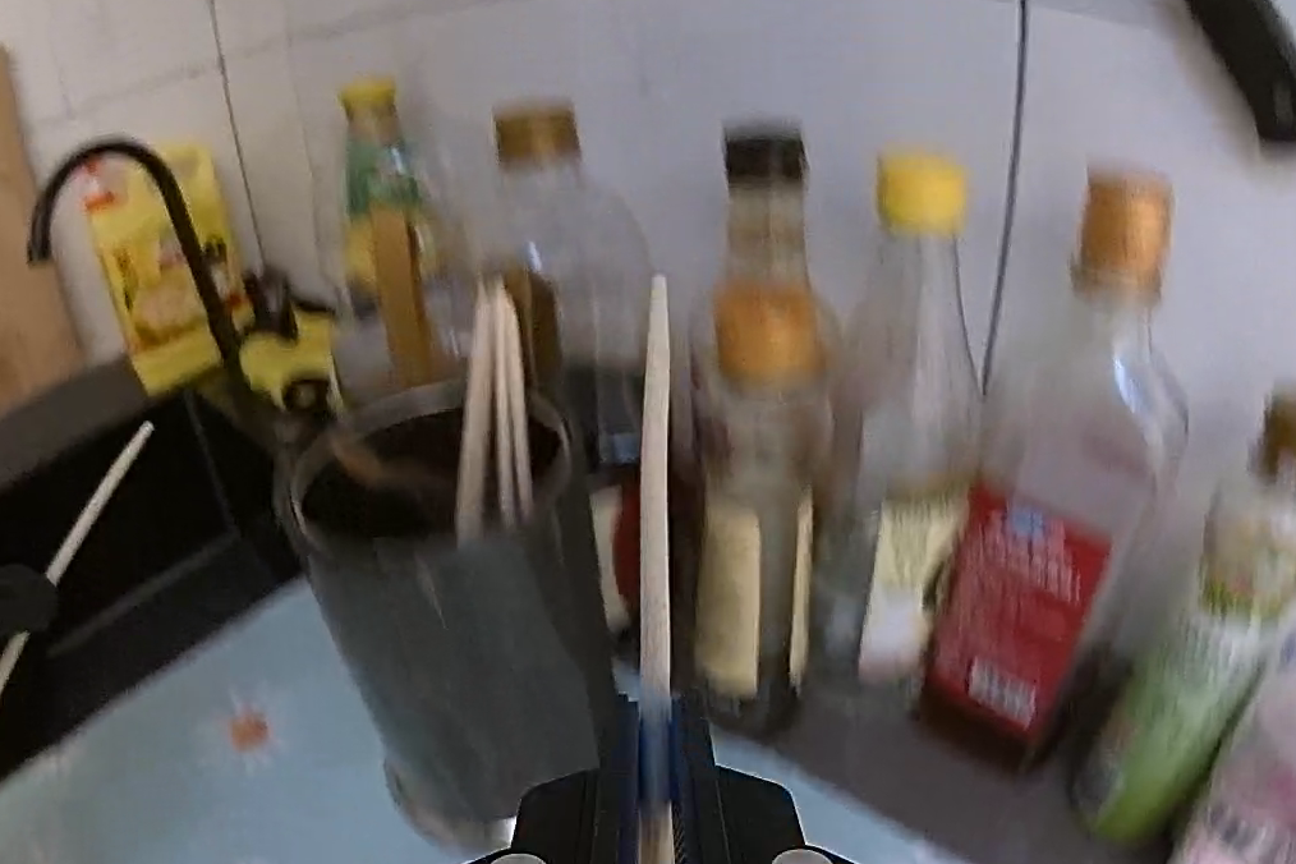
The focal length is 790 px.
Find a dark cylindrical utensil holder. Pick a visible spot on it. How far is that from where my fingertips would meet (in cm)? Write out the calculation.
Where the fingertips would meet: at (644, 740), depth ≈ 12.9 cm
Dark cylindrical utensil holder: at (472, 646), depth ≈ 24.6 cm
Ahead = object depth − fingertip depth = 24.6 − 12.9 = 11.7 cm
Right of the fingertips ≈ -5.4 cm
Down from the fingertips ≈ 0.3 cm
Total distance = √(ahead² + right² + down²) = √(11.7² + (-5.4)² + 0.3²) = 12.9 cm
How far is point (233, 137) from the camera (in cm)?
71.2
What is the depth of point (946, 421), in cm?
26.6
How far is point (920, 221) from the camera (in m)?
0.23
